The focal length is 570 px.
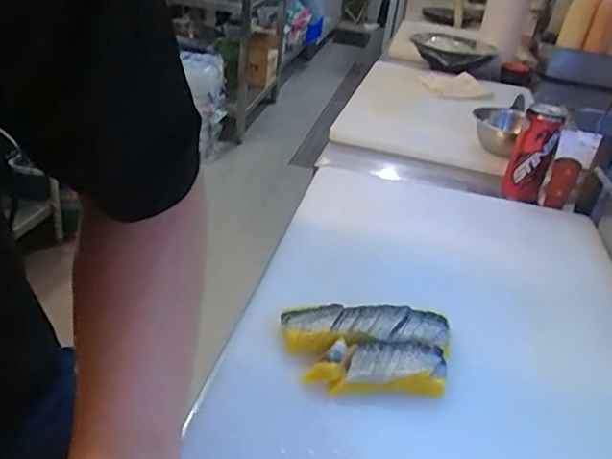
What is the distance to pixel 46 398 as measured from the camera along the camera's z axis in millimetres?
514

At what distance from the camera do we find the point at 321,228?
833 mm

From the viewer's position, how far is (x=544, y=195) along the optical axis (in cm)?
92.7

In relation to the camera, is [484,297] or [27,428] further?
[484,297]

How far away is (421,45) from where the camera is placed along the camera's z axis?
184.5cm

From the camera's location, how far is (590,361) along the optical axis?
0.570 meters

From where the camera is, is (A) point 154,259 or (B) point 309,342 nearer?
(A) point 154,259

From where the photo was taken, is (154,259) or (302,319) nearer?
(154,259)

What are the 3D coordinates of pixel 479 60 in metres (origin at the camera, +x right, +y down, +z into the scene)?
(0.569, -0.551, 1.872)

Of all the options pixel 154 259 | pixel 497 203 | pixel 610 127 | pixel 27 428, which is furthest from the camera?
pixel 610 127

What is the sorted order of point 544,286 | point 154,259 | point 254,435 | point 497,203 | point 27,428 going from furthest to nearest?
point 497,203
point 544,286
point 27,428
point 254,435
point 154,259

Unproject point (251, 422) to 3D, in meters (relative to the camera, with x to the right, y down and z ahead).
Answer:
(-0.043, 0.151, 0.449)

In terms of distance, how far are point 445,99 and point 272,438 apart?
1.065 meters

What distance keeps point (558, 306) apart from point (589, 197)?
267mm

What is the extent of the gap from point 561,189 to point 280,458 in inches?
25.97

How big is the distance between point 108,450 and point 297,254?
1.785ft

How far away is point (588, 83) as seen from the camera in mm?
2117

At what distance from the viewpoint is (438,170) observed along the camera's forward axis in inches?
40.40

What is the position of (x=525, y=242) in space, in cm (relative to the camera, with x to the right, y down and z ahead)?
(29.0, 1.7, 75.8)

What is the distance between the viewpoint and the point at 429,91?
1410mm

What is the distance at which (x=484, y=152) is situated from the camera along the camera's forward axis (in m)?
1.106

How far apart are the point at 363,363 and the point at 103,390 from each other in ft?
0.768

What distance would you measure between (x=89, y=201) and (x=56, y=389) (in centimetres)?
24.5
